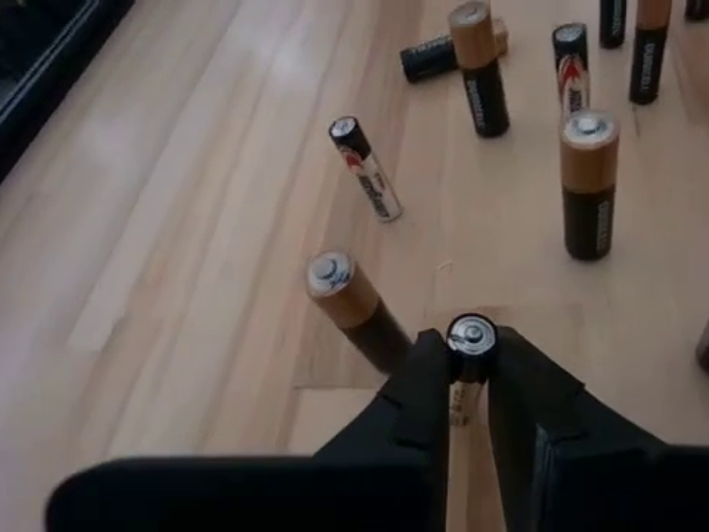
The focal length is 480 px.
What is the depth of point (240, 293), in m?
0.185
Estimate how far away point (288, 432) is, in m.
0.146
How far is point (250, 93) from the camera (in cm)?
26.7
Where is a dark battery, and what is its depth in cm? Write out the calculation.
Pixel: (591, 126)
Edge pixels: (562, 185), (615, 185)
Size in the image = 615 − 562 = 53 px
Actual size ≈ 1.3 cm
Distance from the camera = focal length × actual size / size in the image = 480 × 1.3 / 53 = 11.8 cm
